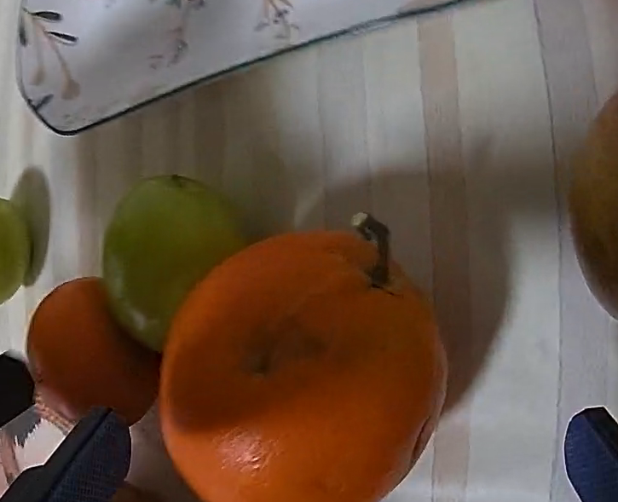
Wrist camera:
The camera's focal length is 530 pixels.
> Estimate the camera's range to the spot at pixel (326, 493). Use centimeters.
It's 11.6cm away.
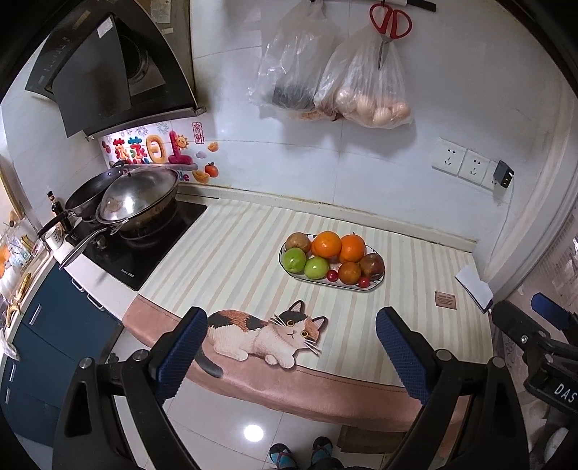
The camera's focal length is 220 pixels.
> Estimate the camera's range to the spot at pixel (329, 159). Use centimeters.
It's 60.7cm away.
